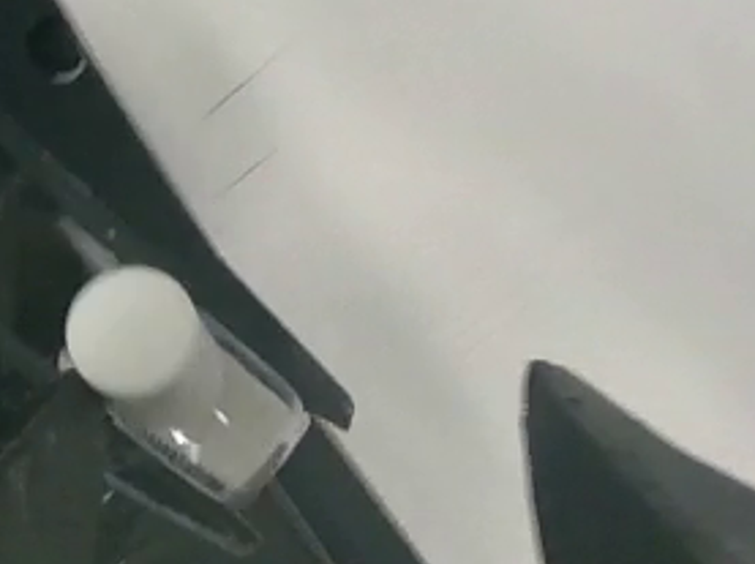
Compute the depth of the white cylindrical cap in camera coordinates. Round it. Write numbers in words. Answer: five inches
